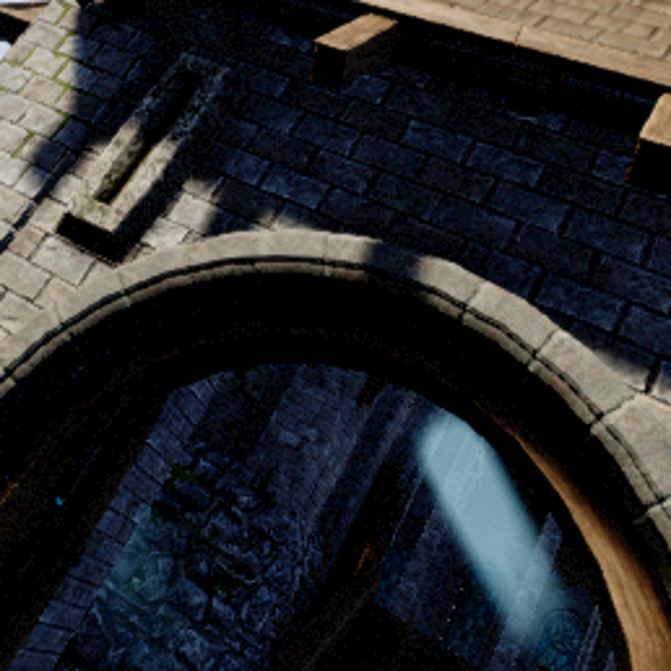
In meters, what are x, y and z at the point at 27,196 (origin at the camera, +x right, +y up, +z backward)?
(-1.75, 0.78, -4.49)

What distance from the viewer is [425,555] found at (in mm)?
28064

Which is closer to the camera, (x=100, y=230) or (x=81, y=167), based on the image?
(x=100, y=230)

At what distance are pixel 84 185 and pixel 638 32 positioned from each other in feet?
9.52

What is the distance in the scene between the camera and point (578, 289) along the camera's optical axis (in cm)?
399

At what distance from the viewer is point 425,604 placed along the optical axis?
35.0 metres

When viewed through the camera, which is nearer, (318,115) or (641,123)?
(641,123)

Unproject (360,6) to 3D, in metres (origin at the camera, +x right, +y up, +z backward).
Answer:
(0.12, 1.55, -3.74)

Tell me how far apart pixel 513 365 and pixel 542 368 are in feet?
0.51

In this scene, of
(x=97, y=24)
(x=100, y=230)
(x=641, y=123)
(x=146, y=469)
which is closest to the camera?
(x=641, y=123)

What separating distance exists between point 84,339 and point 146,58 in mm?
1864

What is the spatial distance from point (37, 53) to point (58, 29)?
0.22 metres

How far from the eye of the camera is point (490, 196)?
4211 mm

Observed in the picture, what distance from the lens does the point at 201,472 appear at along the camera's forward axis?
1234 cm

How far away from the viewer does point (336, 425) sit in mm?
12714

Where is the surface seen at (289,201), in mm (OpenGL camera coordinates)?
(-247, 716, -4332)

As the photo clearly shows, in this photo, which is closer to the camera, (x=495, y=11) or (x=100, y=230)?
(x=495, y=11)

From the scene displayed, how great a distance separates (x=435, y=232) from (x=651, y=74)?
4.05 feet

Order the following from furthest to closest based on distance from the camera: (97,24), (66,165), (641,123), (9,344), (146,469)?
(146,469) > (97,24) > (66,165) > (9,344) > (641,123)

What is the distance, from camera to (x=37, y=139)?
463cm

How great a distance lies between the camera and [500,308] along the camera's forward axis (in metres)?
3.71

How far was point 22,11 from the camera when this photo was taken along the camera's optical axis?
8.66m

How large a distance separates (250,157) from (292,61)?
0.70 metres
